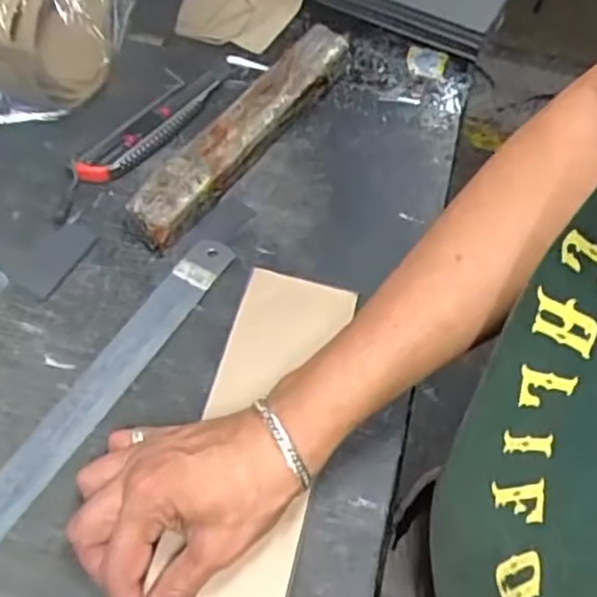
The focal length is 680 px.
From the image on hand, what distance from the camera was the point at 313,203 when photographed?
546 millimetres

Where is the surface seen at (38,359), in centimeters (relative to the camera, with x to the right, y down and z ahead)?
(-17.6, 4.1, 46.0)

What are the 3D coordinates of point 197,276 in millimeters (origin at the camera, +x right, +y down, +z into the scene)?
(-74, -16, 500)

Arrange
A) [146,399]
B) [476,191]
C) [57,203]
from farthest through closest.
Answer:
[57,203] > [146,399] > [476,191]

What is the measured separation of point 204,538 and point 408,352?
0.14 m

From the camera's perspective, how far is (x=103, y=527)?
14.32 inches

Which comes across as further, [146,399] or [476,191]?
[146,399]

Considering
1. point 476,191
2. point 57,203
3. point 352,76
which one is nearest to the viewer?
point 476,191

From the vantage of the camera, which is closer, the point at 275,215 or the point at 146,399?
the point at 146,399

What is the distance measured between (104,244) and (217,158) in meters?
0.11

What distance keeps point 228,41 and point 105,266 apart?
30.4 cm

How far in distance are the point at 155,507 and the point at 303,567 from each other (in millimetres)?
103

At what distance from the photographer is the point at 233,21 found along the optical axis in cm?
71.8

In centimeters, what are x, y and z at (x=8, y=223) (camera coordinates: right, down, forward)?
(-21.9, -5.6, 51.6)

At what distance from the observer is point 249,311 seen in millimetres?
479

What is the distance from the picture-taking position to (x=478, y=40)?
680mm

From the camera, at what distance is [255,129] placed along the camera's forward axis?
55.6 cm

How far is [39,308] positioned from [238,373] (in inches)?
6.11

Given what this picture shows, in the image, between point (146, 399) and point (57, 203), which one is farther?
point (57, 203)

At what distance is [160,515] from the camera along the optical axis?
34.5 cm

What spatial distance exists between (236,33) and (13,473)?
0.49 m

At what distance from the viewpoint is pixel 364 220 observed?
544 millimetres

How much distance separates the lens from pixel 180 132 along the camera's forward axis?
1.936 feet
